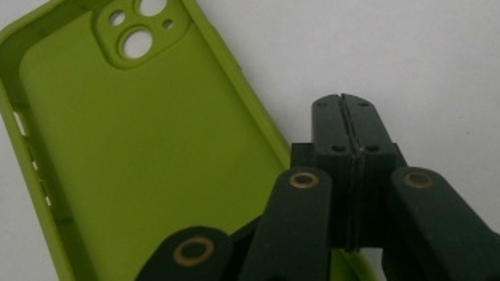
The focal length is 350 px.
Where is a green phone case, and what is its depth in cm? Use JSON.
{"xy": [151, 146], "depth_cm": 11.9}
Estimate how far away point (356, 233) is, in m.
0.075
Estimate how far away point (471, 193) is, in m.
0.105
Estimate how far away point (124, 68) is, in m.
0.129
